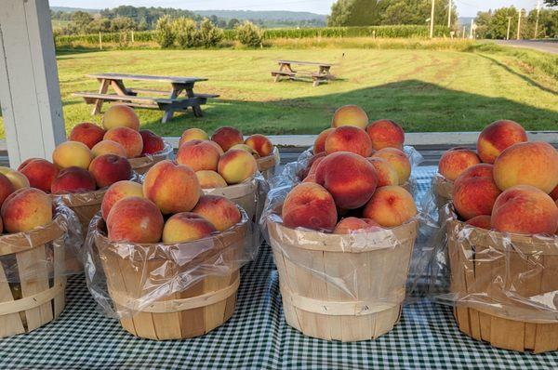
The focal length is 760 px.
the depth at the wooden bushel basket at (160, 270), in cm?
roughly 102.4 centimetres
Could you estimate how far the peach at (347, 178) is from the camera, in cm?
roughly 106.6 centimetres
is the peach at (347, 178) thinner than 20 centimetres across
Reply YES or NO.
YES
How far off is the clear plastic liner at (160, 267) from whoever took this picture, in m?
roughly 1.025 metres
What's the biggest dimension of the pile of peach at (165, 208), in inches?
roughly 7.8 inches
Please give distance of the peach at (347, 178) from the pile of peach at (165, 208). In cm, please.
roughly 26.7 centimetres
